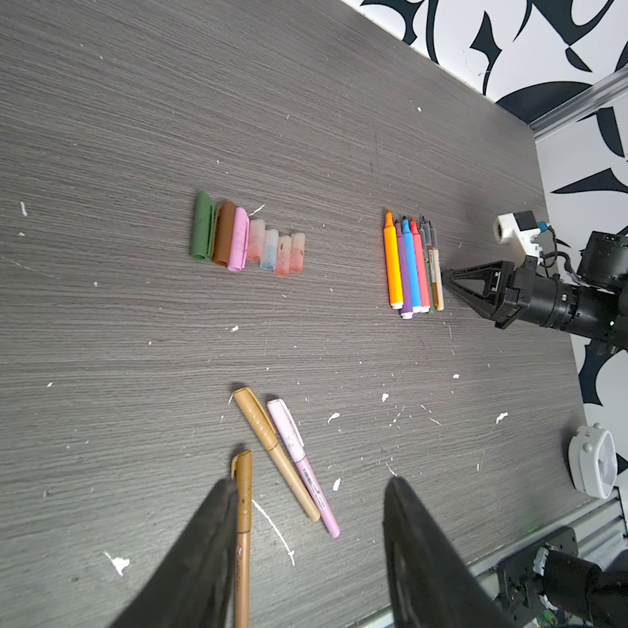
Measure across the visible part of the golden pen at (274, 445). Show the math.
Physical span: about 13.8 cm
Endpoints: (240, 389), (319, 518)
Apparent span = sqrt((319 - 240)^2 + (518 - 389)^2) = 151 px
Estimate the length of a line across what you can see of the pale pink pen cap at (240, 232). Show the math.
Physical span: about 5.8 cm
Endpoints: (235, 271), (244, 210)
Apparent span = sqrt((244 - 235)^2 + (271 - 210)^2) = 62 px
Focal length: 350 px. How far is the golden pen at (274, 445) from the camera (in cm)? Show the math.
Depth = focal length * physical span / apparent span = 350 * 13.8 / 151 = 32.0 cm
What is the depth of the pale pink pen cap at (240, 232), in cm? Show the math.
Depth = focal length * physical span / apparent span = 350 * 5.8 / 62 = 32.7 cm
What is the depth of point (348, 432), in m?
0.372
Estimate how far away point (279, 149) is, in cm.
39.2
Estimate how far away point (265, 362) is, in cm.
33.5
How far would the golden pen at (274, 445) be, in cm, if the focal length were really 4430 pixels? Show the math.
Depth = focal length * physical span / apparent span = 4430 * 13.8 / 151 = 404.9 cm
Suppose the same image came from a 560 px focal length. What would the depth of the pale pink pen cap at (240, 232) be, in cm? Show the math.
Depth = focal length * physical span / apparent span = 560 * 5.8 / 62 = 52.4 cm
